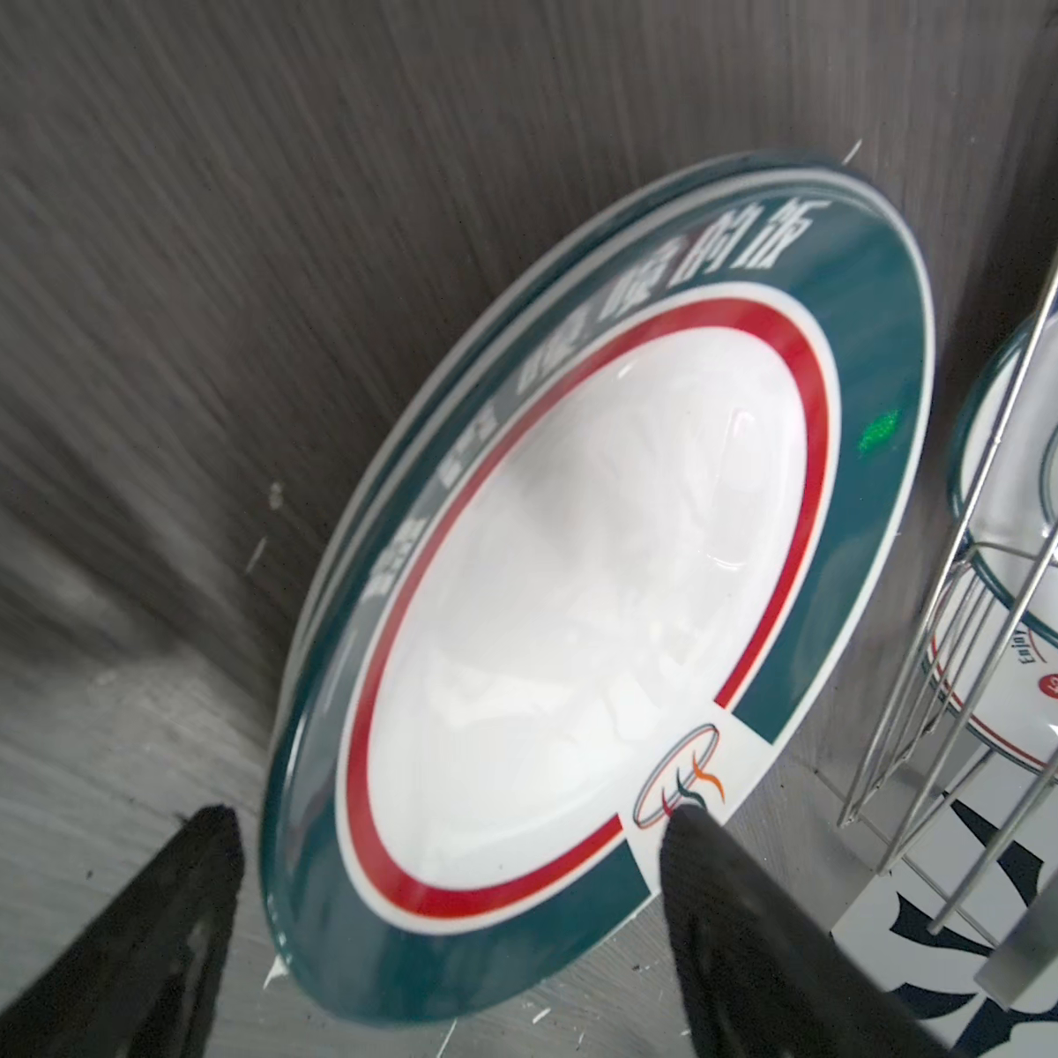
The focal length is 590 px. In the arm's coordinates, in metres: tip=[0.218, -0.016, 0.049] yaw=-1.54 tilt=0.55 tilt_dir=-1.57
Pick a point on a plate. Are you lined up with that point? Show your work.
Plate: pixel (607, 548)
Spot straight below the gripper: (369, 734)
Offset right in the picture ≈ 0.065 m
Offset up in the picture ≈ 0.016 m
Picture right, in the arm's axes = (cos(yaw), sin(yaw)) = (cos(-1.54), sin(-1.54)) = (0.031, -1.000)
Picture up, in the arm's axes = (-sin(yaw), cos(yaw)) = (1.000, 0.031)
Move = offset right · picture right + offset up · picture up = 0.065 · (0.031, -1.000) + 0.016 · (1.000, 0.031) = (0.018, -0.065) m
Target = tip + move = (0.218, -0.016) + (0.018, -0.065) = (0.236, -0.081) m
Length of the move = √(0.018² + (-0.065)²) = 0.067 m
Lined up (within 0.02 m)? 0.067 ≥ 0.02, so no
